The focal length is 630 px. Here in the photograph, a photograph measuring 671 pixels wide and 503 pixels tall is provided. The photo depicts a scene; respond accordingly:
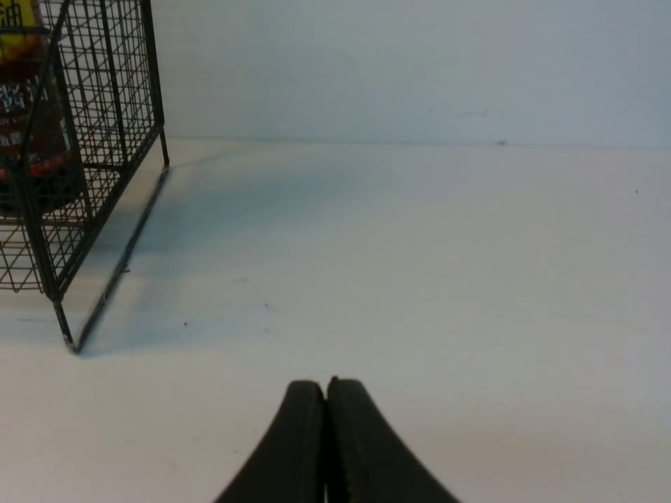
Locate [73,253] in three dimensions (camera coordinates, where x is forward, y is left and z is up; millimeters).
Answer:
(358, 151, -1)

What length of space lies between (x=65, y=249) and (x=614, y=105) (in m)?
0.461

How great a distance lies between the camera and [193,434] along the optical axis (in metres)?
0.306

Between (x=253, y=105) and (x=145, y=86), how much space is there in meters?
0.108

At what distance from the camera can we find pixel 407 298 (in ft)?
1.316

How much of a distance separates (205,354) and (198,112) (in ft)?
0.967

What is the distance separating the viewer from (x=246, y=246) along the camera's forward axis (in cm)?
44.4

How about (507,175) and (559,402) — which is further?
(507,175)

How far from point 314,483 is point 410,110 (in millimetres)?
518

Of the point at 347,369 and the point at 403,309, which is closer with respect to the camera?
the point at 347,369

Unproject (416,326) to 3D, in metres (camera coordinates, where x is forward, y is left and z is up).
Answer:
(0.379, -0.048, -0.045)

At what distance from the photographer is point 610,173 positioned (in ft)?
1.799

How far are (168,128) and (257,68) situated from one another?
10.4 centimetres

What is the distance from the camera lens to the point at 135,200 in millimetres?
494

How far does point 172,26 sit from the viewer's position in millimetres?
533

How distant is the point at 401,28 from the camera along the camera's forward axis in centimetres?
53.0

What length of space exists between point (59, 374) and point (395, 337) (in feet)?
0.619

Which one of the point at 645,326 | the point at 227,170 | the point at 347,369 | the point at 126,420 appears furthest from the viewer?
the point at 227,170

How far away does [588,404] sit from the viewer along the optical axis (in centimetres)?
33.1

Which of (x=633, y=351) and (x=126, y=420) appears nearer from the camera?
(x=126, y=420)

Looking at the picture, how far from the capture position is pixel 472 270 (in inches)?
16.85

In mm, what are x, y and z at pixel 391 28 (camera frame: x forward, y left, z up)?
(530, -46, 184)

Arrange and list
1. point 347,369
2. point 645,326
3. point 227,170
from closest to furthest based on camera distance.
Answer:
1. point 347,369
2. point 645,326
3. point 227,170
